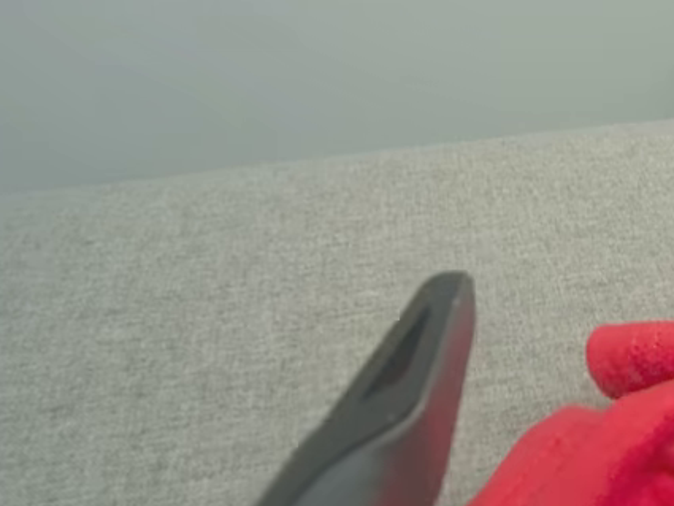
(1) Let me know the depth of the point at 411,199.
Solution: That's 10.6 in.
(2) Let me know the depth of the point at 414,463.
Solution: That's 3.3 in.
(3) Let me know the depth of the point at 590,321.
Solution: That's 8.2 in.
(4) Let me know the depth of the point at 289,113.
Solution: That's 24.1 in.
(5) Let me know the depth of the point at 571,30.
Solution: That's 21.7 in.
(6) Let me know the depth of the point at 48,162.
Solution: That's 25.6 in.
